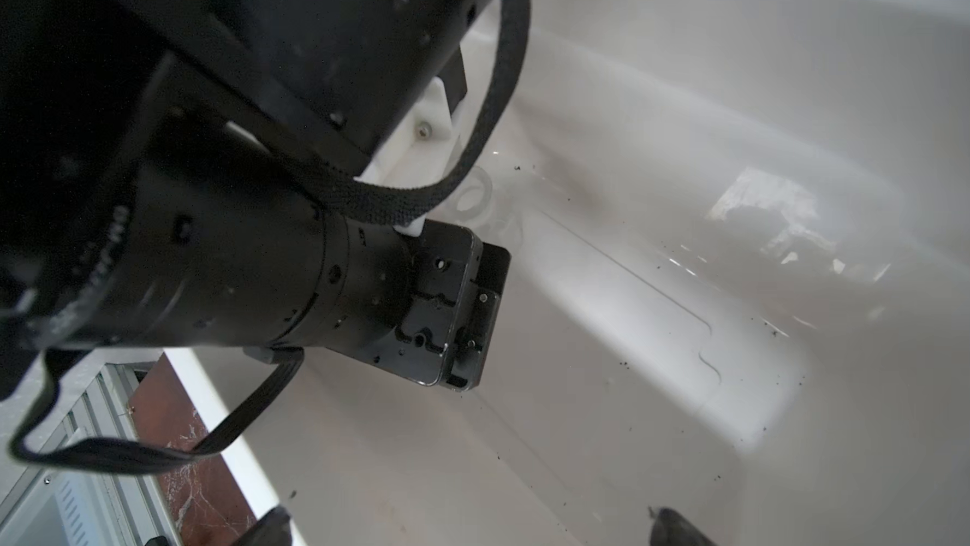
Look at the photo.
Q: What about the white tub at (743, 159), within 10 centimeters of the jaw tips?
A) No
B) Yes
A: A)
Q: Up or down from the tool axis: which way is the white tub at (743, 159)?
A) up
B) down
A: A)
